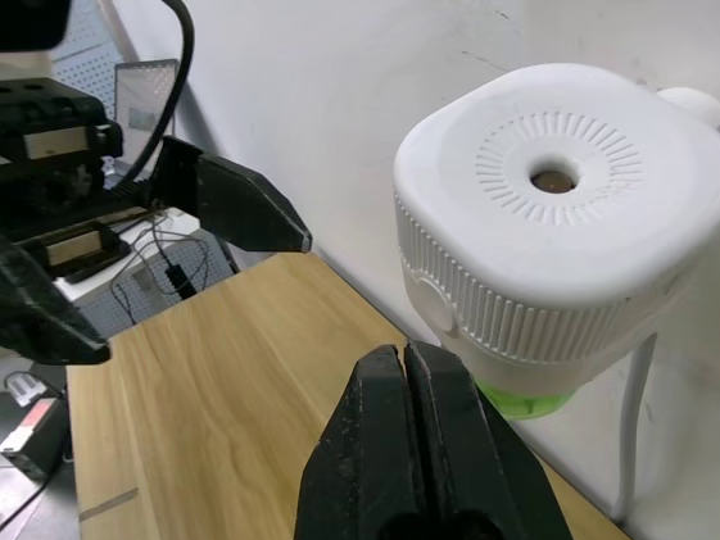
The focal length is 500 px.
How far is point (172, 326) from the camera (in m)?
0.56
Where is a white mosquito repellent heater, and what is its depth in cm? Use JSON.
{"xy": [566, 193], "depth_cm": 10.5}
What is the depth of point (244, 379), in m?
0.47
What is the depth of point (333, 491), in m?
0.06
